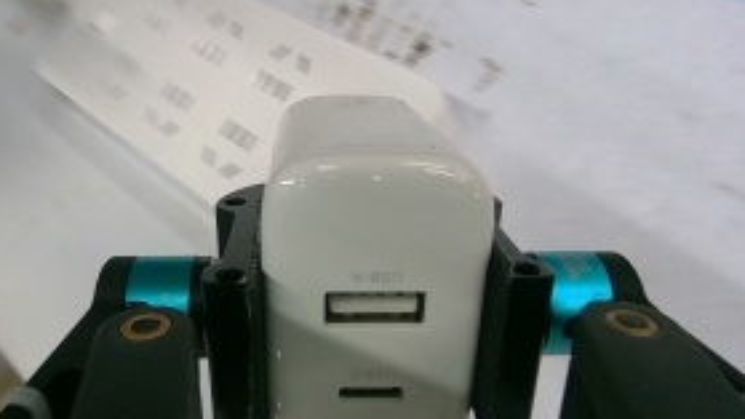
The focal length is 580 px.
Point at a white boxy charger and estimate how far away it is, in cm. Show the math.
Pixel: (377, 212)
Edge pixels: (268, 288), (484, 288)
Size in pixels = 484 - 268 = 216 px
Actual size: about 3.2 cm
Distance from the camera = focal length * actual size / size in pixels = 580 * 3.2 / 216 = 8.6 cm
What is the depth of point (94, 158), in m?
0.315
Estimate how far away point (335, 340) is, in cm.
8.8
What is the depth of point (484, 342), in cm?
8.9
